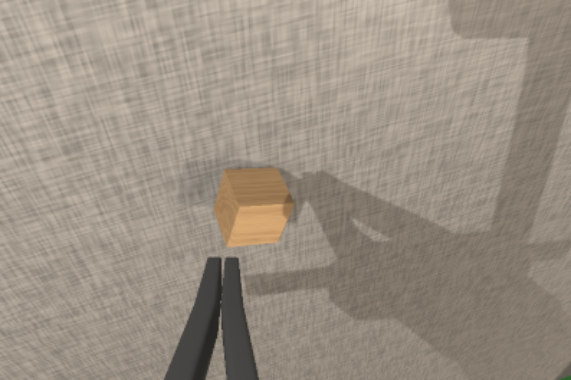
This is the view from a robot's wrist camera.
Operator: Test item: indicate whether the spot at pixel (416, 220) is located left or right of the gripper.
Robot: Right.
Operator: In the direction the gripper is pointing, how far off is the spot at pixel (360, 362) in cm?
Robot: 19.4 cm.
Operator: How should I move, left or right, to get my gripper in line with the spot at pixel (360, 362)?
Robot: Right.
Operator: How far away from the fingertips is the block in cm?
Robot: 8.1 cm.
